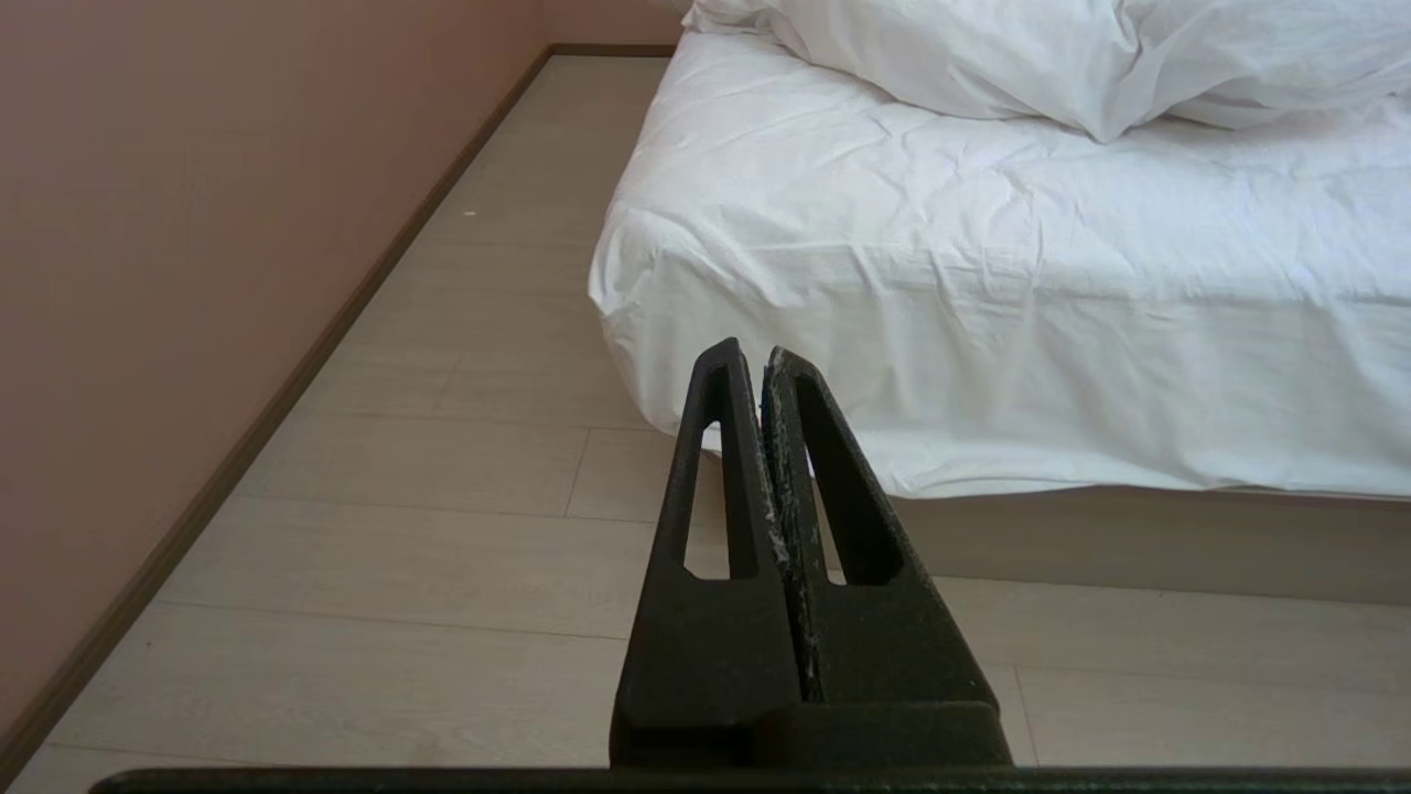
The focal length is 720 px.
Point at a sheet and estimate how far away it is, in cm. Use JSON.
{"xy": [1085, 312], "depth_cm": 63.7}
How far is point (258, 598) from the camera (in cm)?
100.8
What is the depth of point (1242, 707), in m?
0.883
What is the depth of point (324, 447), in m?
1.213
